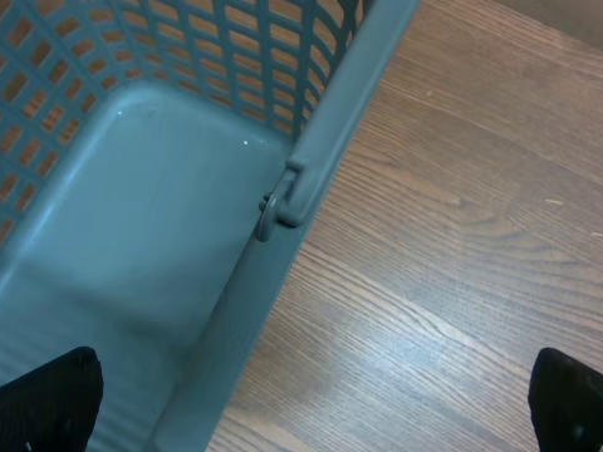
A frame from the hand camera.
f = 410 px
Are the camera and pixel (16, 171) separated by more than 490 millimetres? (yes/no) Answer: No
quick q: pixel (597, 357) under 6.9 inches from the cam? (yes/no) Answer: No
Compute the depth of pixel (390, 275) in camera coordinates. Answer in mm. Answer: 407 millimetres
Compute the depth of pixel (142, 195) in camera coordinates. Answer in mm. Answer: 405 millimetres
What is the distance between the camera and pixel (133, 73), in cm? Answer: 41.5 centimetres
